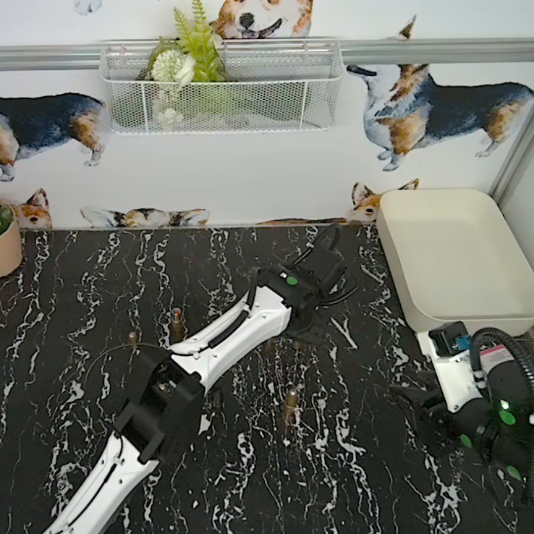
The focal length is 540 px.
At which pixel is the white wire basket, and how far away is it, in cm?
(199, 85), 85.6 cm
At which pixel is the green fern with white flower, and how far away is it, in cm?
(197, 56), 83.3 cm
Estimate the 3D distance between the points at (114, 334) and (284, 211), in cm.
48.8
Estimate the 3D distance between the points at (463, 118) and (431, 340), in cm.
67.4
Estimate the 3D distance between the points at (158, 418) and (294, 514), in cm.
33.9
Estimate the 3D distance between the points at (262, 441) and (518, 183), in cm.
78.1
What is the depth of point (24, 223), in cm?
126.0
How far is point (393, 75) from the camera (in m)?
1.000
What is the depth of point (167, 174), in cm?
119.8
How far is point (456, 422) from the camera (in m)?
0.585
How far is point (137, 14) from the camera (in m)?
0.892
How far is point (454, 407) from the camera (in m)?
0.592
